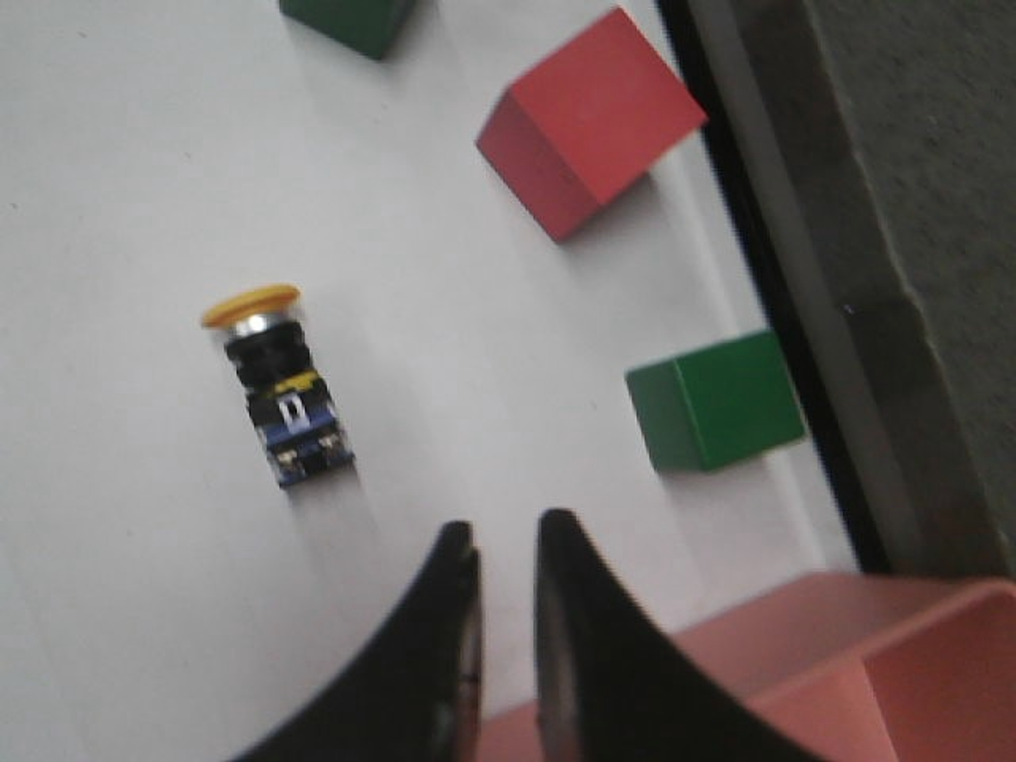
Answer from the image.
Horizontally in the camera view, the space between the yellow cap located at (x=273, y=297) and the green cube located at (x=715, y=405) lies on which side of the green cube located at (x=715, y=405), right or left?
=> left
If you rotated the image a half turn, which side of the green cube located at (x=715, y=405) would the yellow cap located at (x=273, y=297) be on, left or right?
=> right
